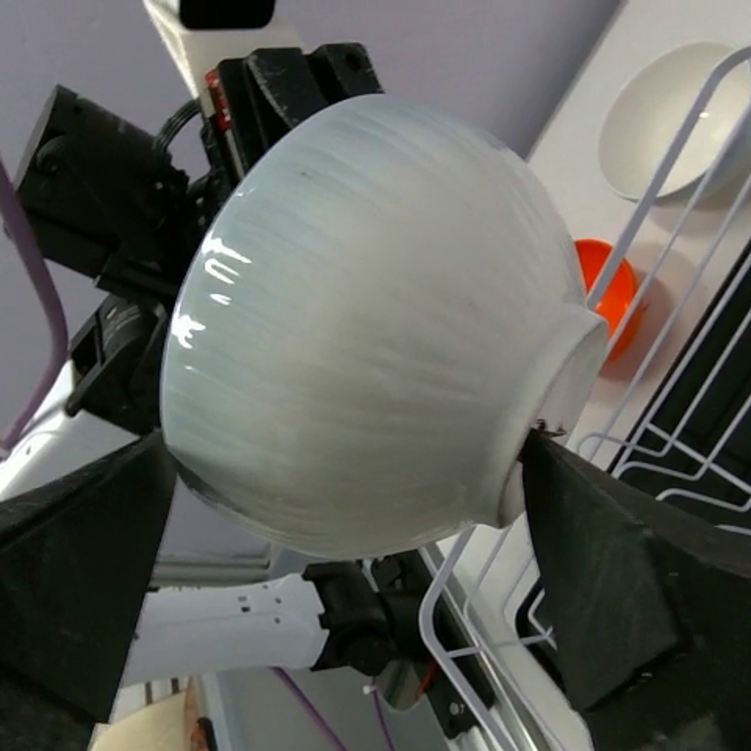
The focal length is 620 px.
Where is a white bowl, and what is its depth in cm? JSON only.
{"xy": [380, 321], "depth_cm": 11.1}
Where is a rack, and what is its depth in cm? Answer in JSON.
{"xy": [725, 421], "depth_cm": 38.0}
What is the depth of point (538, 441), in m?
0.14
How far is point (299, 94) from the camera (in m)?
0.21
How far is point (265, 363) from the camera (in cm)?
11.2
